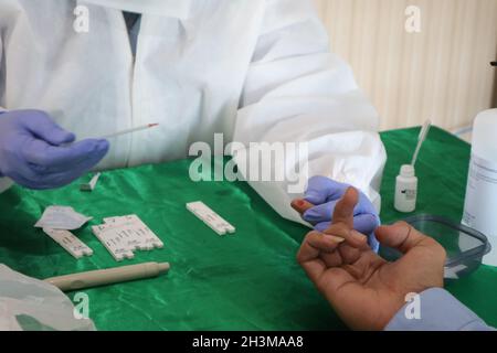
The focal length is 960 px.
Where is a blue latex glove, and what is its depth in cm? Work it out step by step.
Pixel: (327, 203)
Edge pixels: (306, 191), (376, 227)
Size in the image = sqrt((376 - 306)^2 + (227 - 191)^2) = 79 px
Real size: about 8.0 cm
Distance = focal length * real size / size in the image = 960 * 8.0 / 79 = 97.2 cm
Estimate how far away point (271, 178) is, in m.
1.102
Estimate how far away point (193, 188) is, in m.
1.155
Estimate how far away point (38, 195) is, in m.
1.119
